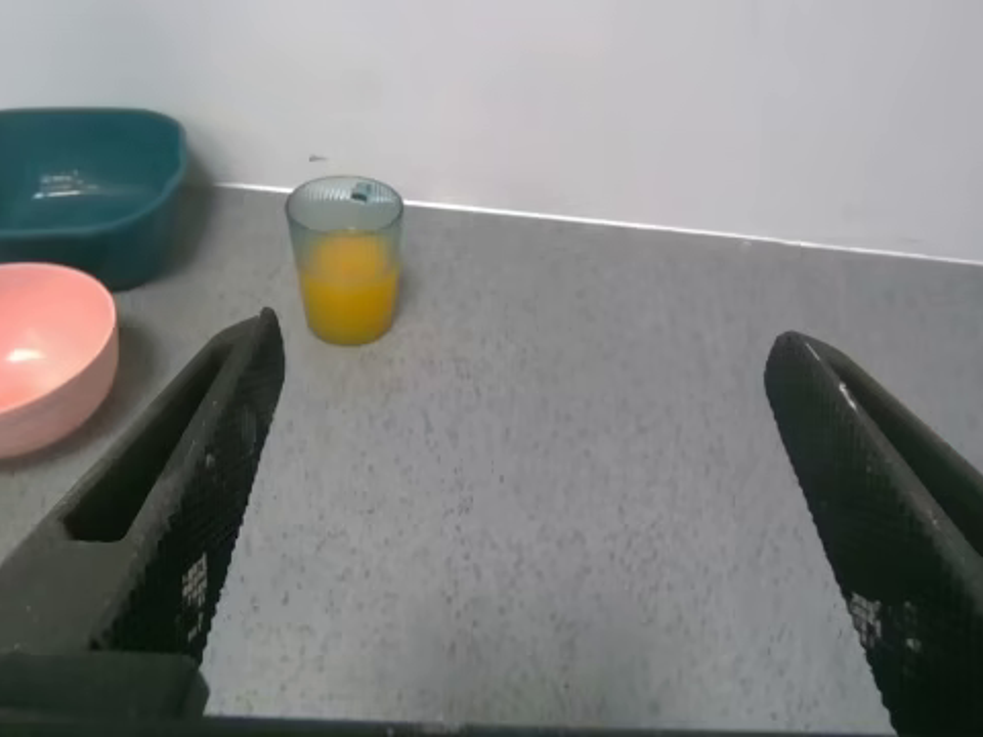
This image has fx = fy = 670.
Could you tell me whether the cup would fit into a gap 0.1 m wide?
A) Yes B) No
A) Yes
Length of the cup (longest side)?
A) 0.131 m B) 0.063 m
A) 0.131 m
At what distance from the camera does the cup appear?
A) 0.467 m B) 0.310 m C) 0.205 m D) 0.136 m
A) 0.467 m
